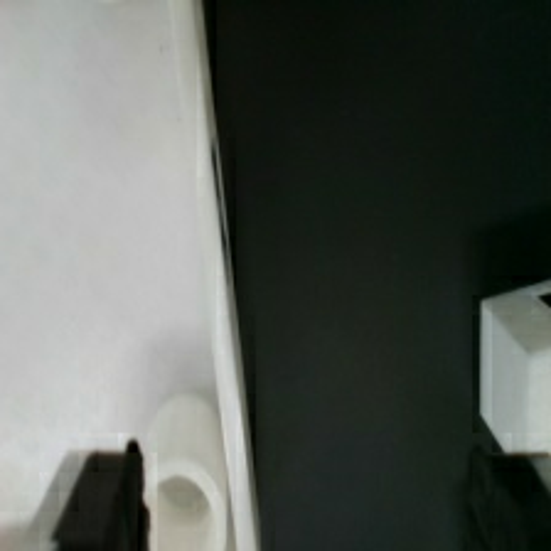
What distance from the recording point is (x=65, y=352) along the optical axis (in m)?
0.150

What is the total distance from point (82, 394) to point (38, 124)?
0.059 meters

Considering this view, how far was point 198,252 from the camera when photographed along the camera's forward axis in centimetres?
14.8

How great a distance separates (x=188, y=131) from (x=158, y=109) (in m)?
0.011

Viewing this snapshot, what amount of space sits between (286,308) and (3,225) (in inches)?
4.12

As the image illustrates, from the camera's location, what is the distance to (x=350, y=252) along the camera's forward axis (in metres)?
0.155

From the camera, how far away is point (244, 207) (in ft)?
0.486

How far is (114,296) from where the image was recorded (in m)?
0.148

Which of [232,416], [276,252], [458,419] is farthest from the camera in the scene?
[458,419]

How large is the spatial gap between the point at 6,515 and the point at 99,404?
0.049 metres

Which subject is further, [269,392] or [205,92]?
[269,392]

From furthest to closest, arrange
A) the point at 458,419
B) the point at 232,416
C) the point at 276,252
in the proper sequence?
the point at 458,419 > the point at 276,252 > the point at 232,416

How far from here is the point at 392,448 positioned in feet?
0.565

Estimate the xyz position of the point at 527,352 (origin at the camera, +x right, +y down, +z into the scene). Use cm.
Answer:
(8.8, 1.6, 13.9)

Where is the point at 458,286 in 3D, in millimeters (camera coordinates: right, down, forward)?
(74, 4, 161)

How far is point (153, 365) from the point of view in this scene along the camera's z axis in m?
0.155

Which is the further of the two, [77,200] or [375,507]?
[375,507]

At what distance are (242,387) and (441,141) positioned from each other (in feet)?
0.314

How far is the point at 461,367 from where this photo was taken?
0.168 metres

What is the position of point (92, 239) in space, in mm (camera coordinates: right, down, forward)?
(-69, -7, 143)

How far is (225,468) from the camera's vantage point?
144mm

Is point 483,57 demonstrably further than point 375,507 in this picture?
No

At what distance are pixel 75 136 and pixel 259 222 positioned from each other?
6.7 cm
